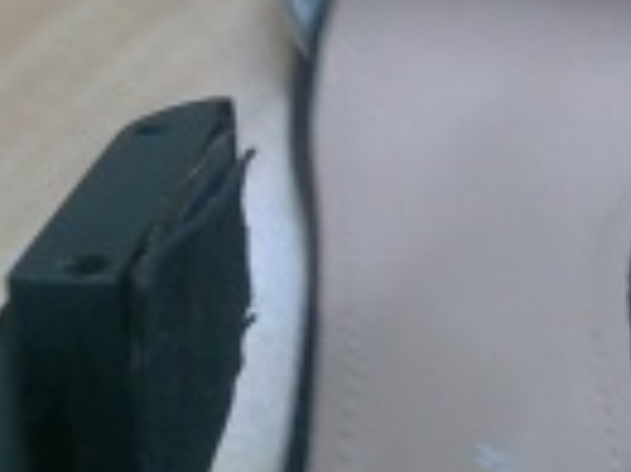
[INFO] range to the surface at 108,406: 82 mm
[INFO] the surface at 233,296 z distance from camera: 103 mm
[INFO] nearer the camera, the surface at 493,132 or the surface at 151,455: the surface at 151,455
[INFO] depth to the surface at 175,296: 87 mm
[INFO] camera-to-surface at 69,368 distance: 81 mm
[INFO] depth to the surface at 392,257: 148 mm
